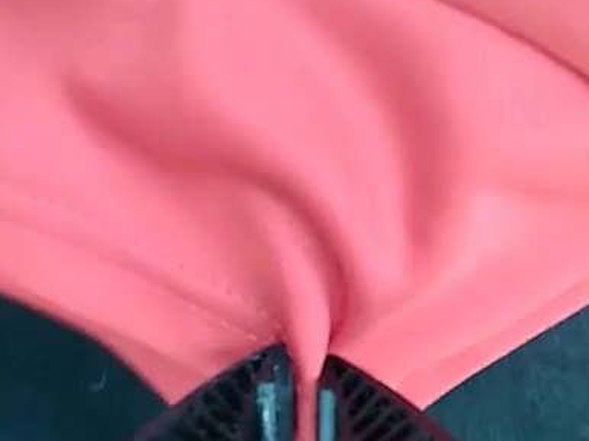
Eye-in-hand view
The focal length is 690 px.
Farther one, point (263, 405) or point (490, 379)?
point (490, 379)

Say the depth of point (330, 273). (Unit: mm) No need to be exact. Digits only.
136

Is point (240, 409) further back in the scene than point (312, 330)? (Y/N)
N

Check whether the distance from the camera to point (397, 440) is below 60 millimeters. (Y/N)
N

